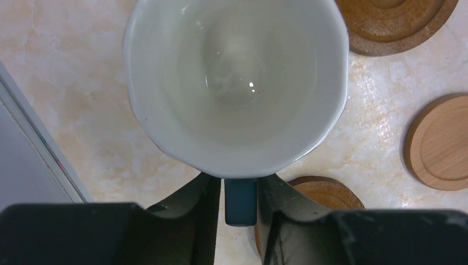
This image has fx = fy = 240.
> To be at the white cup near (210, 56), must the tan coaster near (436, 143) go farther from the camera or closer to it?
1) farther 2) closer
2
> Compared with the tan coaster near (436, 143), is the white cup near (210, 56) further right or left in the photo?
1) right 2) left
2
